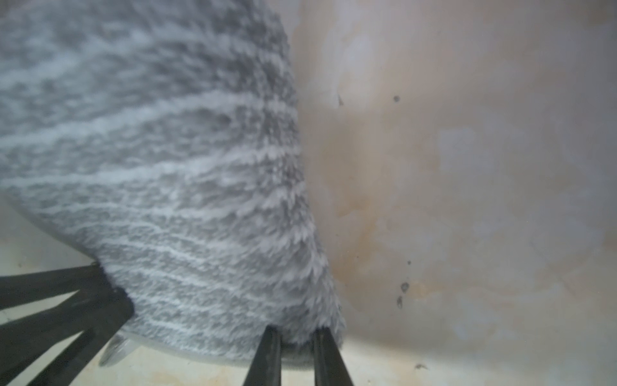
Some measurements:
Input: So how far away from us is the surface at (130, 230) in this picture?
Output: approximately 6.7 centimeters
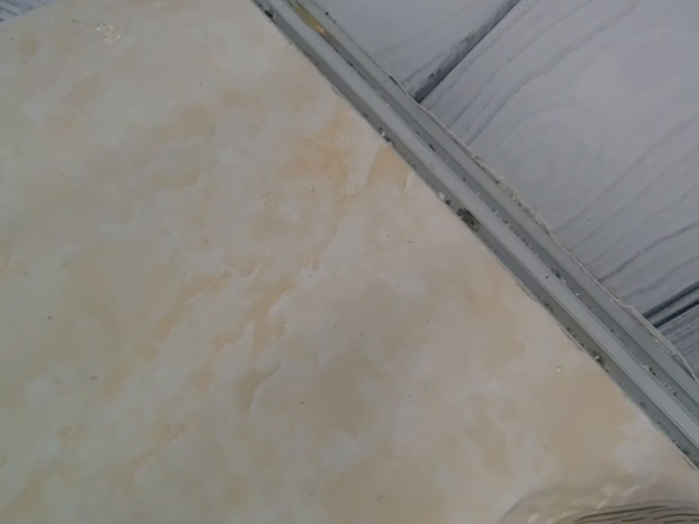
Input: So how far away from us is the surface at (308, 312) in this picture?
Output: approximately 27.5 centimeters
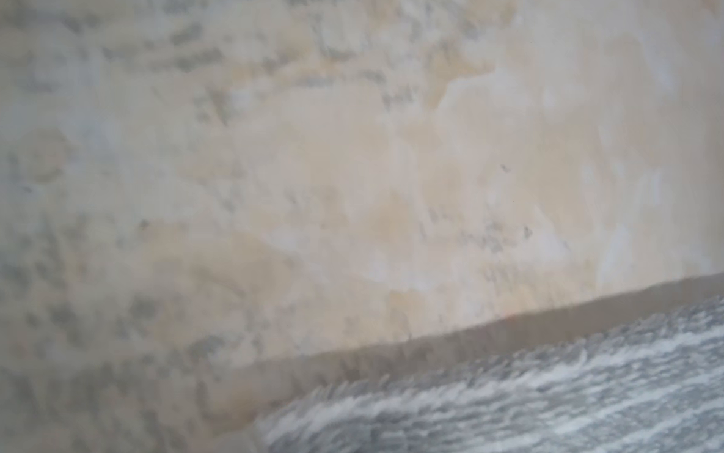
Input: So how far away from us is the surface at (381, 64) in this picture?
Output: approximately 11.4 centimeters
